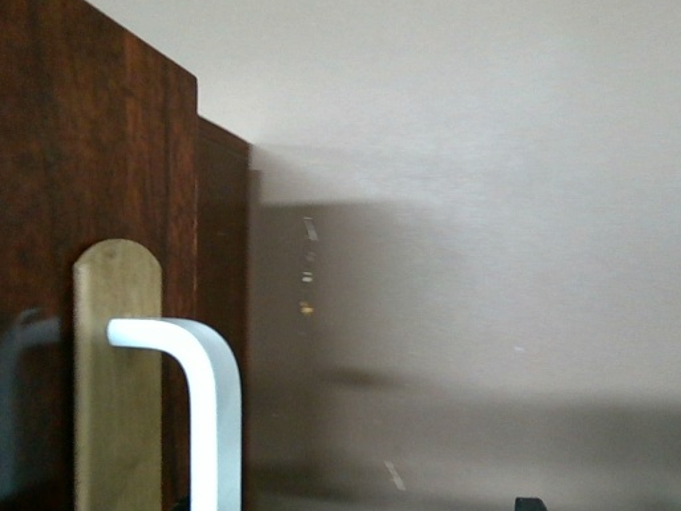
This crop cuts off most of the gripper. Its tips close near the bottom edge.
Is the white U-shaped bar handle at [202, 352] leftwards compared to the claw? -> yes
